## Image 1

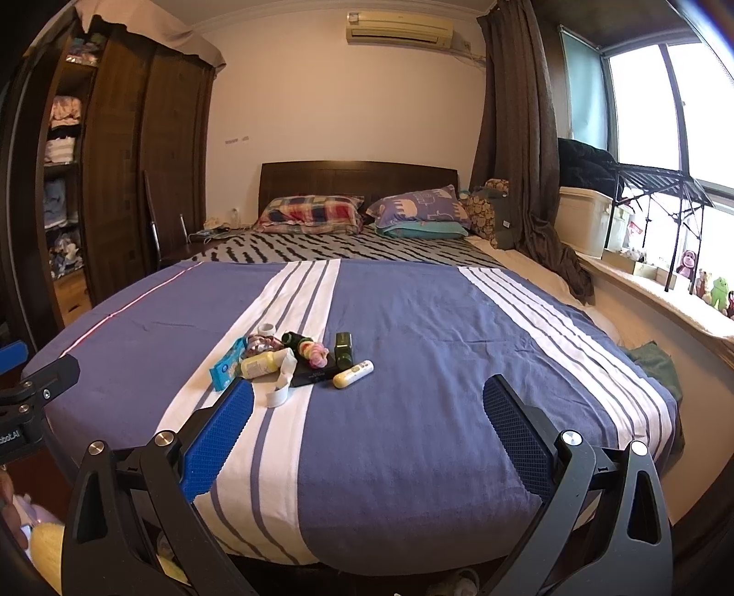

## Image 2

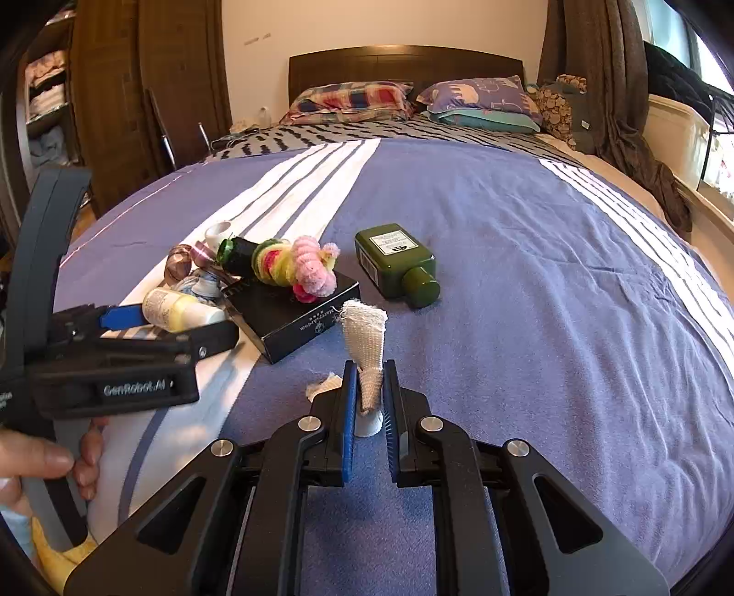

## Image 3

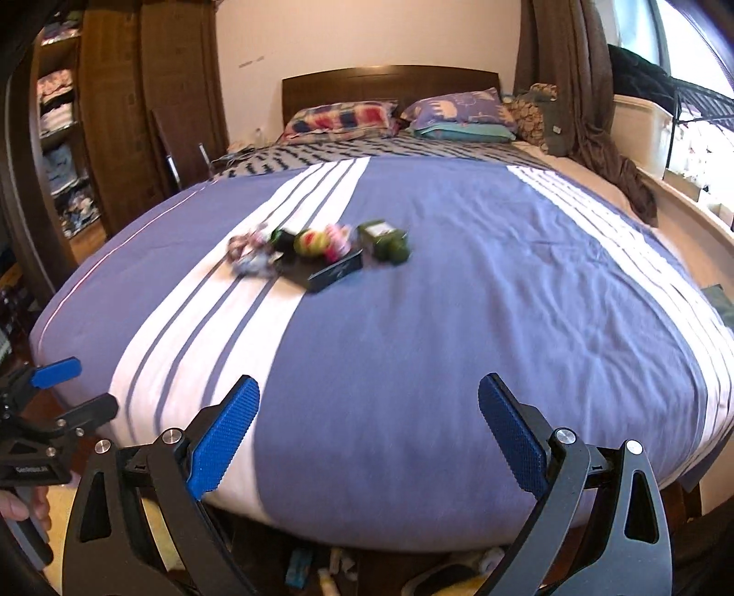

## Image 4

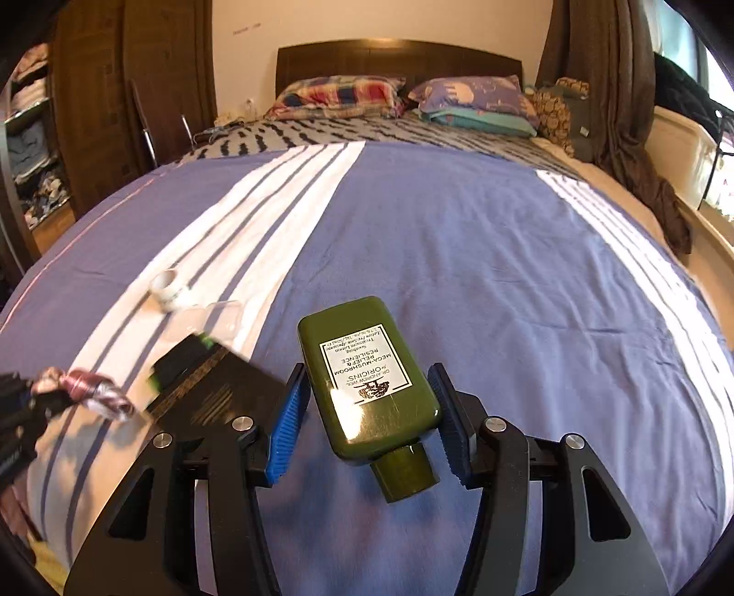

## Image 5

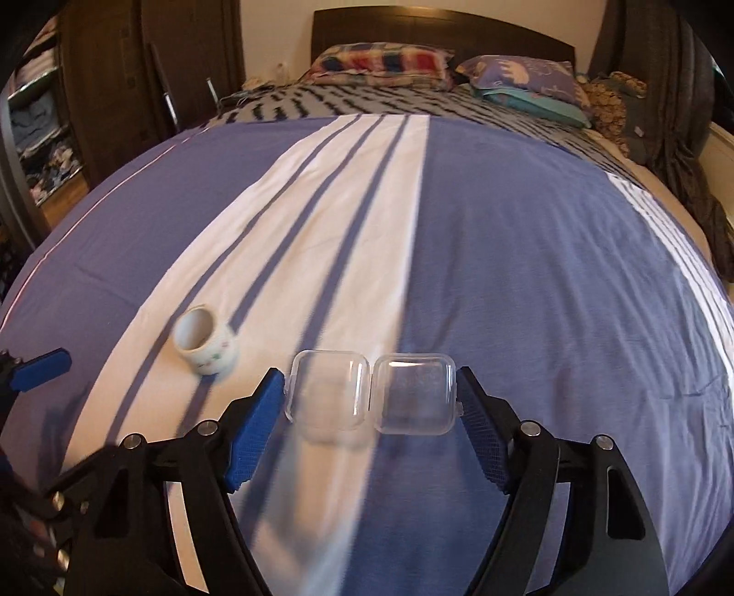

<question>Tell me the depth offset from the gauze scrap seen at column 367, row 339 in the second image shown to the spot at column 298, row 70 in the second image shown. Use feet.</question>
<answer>4 feet</answer>
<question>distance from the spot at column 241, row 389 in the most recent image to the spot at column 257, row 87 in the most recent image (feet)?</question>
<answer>6 feet</answer>
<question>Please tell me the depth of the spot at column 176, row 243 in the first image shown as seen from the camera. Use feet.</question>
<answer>5 feet</answer>
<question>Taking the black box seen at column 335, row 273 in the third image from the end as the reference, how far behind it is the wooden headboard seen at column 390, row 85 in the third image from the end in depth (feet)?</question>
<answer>4 feet</answer>
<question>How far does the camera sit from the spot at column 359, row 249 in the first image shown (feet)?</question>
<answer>4 feet</answer>
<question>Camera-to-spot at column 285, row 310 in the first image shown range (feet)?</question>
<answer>2 feet</answer>
